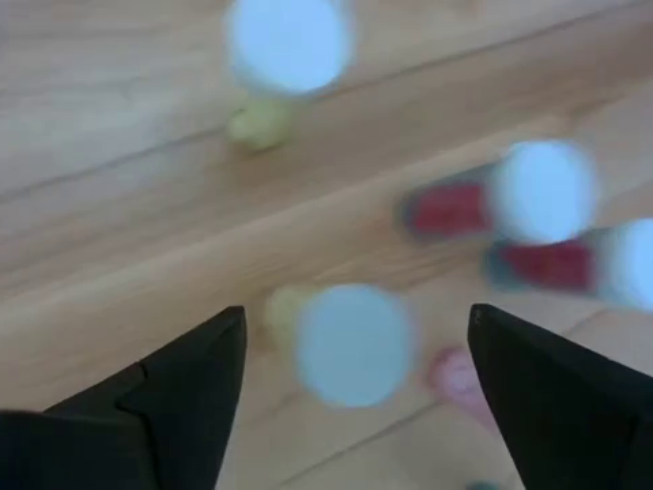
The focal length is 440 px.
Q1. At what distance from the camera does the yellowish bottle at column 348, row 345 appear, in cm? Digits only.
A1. 9

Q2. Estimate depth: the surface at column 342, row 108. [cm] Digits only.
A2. 16

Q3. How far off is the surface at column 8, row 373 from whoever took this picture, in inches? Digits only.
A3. 5

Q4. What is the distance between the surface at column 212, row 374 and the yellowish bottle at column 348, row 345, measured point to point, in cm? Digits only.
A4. 3

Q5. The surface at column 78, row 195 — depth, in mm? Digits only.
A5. 135

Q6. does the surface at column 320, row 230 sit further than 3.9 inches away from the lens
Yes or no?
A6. Yes.

